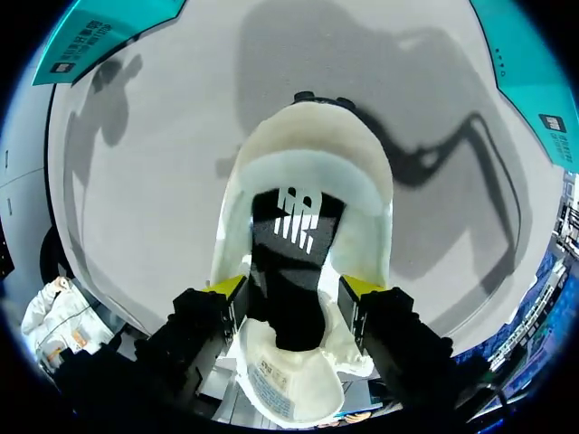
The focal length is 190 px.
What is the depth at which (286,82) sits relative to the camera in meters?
0.135

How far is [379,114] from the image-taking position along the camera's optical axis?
137 mm

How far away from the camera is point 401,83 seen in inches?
4.91

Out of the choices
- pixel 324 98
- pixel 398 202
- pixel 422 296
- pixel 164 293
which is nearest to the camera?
pixel 324 98

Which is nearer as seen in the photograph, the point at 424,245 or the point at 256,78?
the point at 256,78

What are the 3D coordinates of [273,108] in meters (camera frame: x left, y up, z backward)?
(0.016, 0.082, -0.143)

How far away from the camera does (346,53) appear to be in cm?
12.1

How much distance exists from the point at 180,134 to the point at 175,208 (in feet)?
0.255

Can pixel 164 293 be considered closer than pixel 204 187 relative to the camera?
No

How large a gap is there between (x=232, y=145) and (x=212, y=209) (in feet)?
0.213

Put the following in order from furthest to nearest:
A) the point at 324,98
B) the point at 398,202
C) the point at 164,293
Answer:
the point at 164,293 > the point at 398,202 > the point at 324,98

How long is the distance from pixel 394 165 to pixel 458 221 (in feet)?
0.368

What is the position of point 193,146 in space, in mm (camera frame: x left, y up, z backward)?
(95, 58, -157)

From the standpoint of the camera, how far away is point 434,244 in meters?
0.170

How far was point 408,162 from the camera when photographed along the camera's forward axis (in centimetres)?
14.7

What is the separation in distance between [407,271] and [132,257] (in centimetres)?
37.9

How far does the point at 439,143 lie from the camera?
13.7 centimetres

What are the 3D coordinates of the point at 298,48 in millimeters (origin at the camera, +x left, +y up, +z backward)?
(-4, 138, -123)

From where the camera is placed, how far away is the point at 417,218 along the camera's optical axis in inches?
6.40

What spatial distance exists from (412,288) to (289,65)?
0.275 metres

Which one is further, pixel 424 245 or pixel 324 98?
pixel 424 245

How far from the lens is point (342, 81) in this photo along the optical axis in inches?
5.15

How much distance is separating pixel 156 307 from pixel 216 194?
27.0cm
